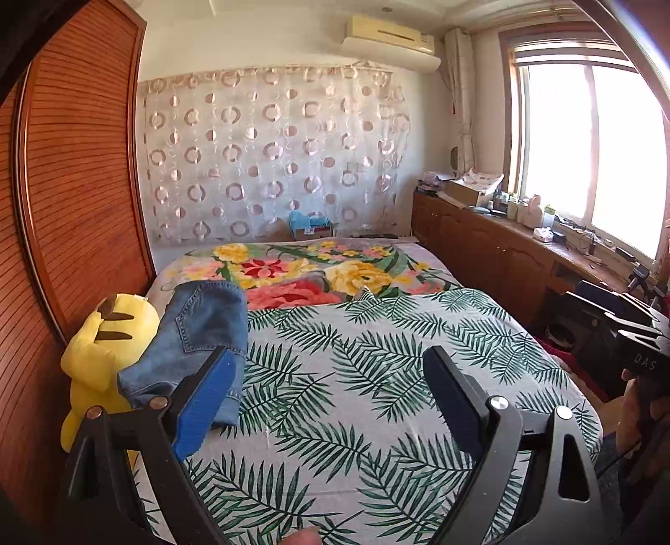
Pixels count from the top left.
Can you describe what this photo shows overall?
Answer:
It shows a bedroom seen past two dark gripper fingers, with a large bed covered in patterned fabrics. Wooden slatted doors stand on the left, and a long wooden cabinet holding assorted items runs under a bright window on the right. A sheer curtain with a circle pattern hangs on the far wall.
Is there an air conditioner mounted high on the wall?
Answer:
Yes, near the ceiling.
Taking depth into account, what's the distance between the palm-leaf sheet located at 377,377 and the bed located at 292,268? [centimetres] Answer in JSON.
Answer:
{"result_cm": 90}
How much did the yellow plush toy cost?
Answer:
I can't tell its price from the photo.
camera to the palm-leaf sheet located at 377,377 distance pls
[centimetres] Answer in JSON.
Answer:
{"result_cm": 33}
